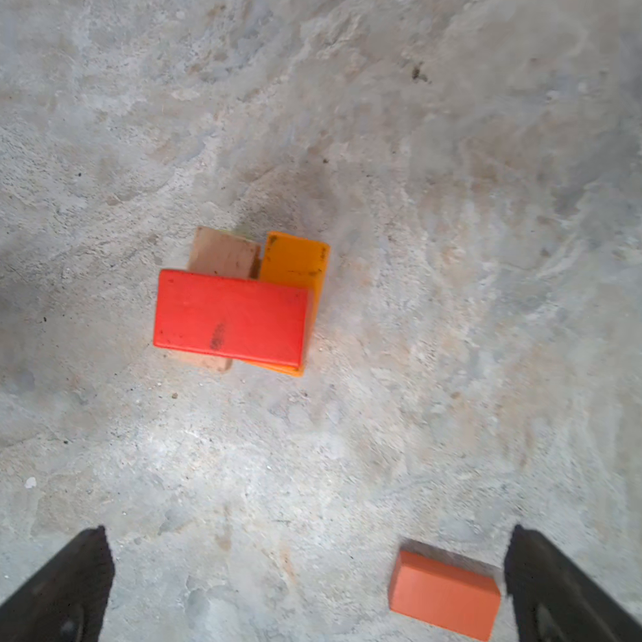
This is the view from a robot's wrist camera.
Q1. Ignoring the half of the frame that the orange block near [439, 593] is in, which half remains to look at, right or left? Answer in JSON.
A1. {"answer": "left"}

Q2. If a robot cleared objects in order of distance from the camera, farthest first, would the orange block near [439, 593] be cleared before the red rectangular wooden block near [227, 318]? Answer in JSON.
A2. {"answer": "yes"}

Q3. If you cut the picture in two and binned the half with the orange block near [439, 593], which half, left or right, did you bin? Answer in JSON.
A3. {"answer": "right"}

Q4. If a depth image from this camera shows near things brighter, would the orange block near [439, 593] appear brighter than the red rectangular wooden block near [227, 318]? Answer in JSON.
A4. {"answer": "no"}

